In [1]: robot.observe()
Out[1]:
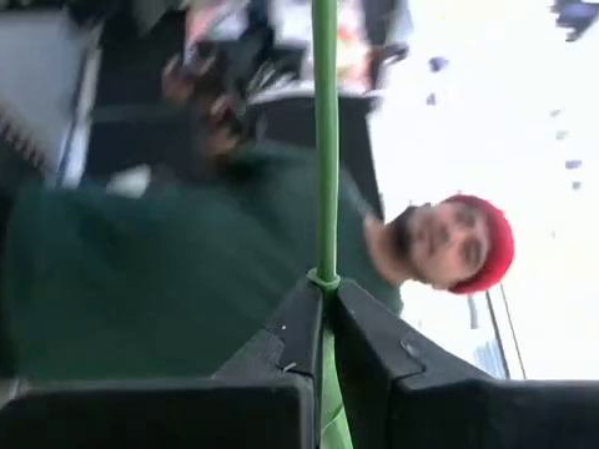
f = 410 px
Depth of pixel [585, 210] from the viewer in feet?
7.3 ft.
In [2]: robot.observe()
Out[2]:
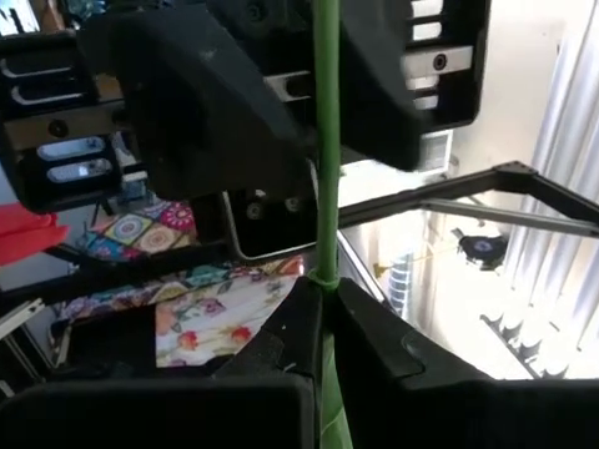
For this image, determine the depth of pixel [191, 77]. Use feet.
0.3 ft.
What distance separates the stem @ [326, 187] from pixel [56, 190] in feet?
0.3 ft.
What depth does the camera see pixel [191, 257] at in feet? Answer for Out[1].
1.9 ft.
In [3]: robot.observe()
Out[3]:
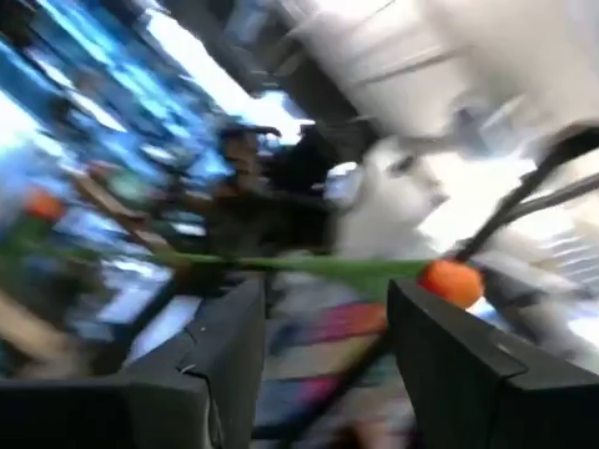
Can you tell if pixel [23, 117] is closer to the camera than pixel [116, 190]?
No.
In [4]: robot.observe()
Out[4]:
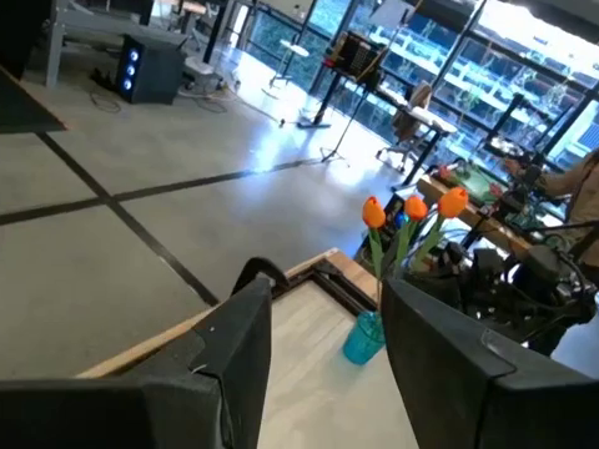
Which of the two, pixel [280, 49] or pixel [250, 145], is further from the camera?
Pixel [280, 49].
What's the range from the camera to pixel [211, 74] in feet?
14.5 ft.
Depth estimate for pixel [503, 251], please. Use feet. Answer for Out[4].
6.2 ft.
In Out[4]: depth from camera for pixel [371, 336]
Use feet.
2.4 ft.
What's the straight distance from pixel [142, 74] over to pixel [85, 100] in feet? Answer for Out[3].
2.2 ft.
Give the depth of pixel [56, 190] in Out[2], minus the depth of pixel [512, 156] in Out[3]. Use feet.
-9.9 ft.
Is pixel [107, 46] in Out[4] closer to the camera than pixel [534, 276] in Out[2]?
No.
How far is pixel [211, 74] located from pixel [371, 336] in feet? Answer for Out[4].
14.0 ft.
